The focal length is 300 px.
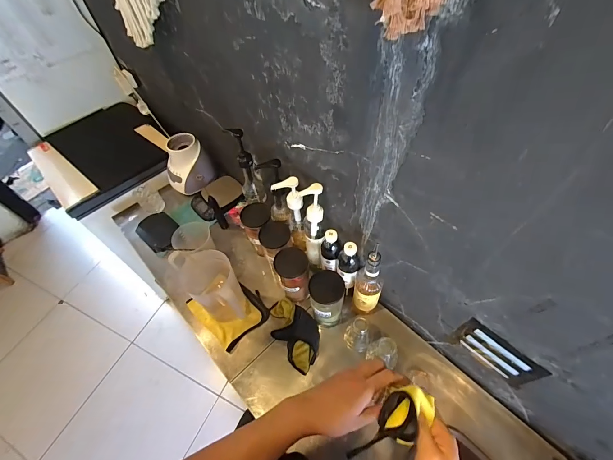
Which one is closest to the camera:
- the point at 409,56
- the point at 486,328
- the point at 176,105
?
the point at 409,56

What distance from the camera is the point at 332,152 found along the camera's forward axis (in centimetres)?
62.3

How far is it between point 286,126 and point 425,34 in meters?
0.390

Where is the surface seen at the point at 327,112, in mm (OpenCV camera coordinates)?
(39, -223, 565)

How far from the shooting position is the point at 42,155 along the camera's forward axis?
125.7 centimetres

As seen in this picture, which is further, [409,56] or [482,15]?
[409,56]

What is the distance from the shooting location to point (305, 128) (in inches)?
25.42

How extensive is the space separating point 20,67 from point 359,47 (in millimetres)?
1574

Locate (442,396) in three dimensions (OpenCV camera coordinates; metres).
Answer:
(0.335, 0.410, 0.731)

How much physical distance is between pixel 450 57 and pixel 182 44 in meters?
0.776

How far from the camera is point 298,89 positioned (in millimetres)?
585

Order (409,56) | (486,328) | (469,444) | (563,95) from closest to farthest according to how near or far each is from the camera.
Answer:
(563,95)
(409,56)
(486,328)
(469,444)

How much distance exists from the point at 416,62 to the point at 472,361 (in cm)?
68.4

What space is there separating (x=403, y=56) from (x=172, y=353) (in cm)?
181.0

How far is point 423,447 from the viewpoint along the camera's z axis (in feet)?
1.247

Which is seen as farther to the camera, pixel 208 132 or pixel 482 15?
pixel 208 132

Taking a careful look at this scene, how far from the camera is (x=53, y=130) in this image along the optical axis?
1.425 metres

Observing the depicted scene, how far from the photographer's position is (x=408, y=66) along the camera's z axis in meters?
0.391

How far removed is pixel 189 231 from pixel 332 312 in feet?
1.689

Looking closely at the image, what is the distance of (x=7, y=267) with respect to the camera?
1.897 metres

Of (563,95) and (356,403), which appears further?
(356,403)

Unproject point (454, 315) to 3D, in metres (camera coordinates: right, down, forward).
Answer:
(0.325, 0.186, 0.651)

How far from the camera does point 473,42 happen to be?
320mm
